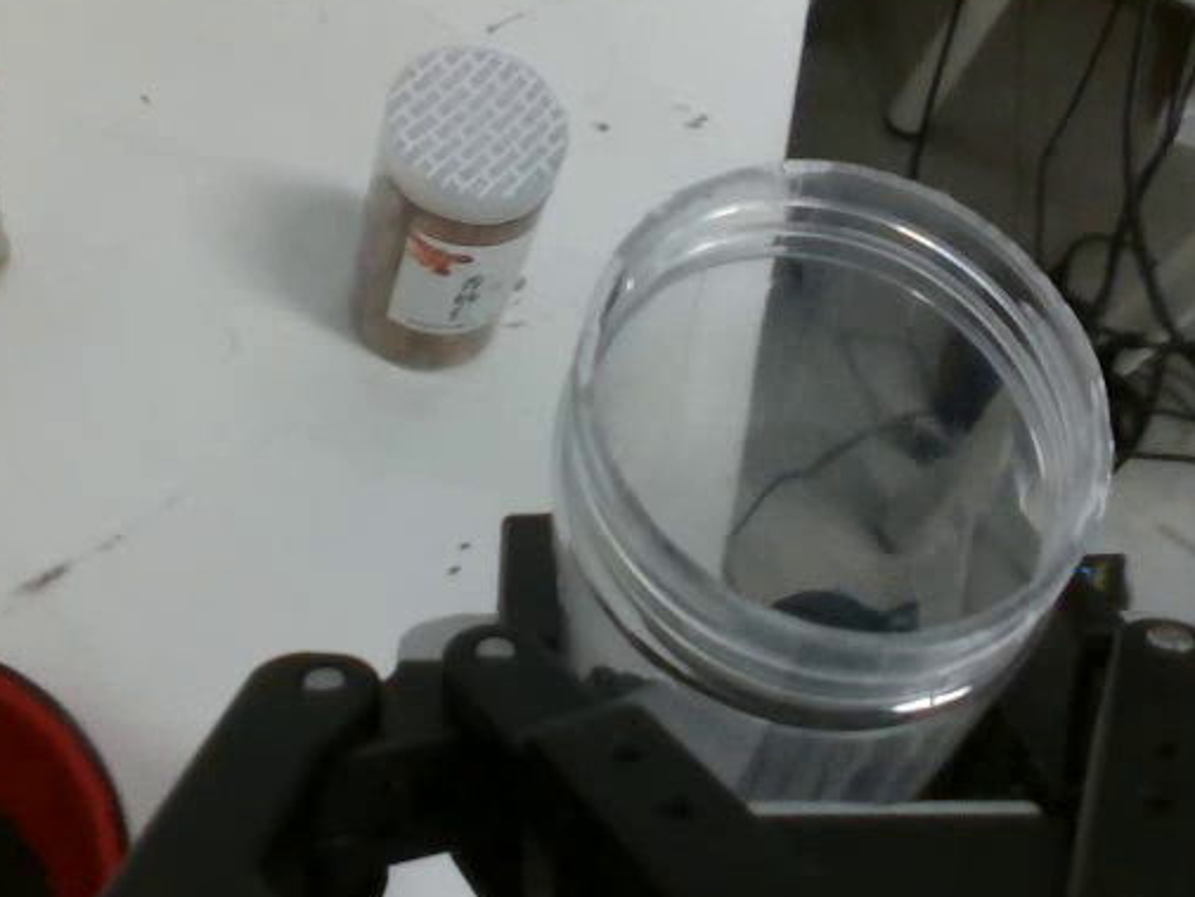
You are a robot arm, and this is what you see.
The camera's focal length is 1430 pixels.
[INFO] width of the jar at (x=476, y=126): 0.06 meters
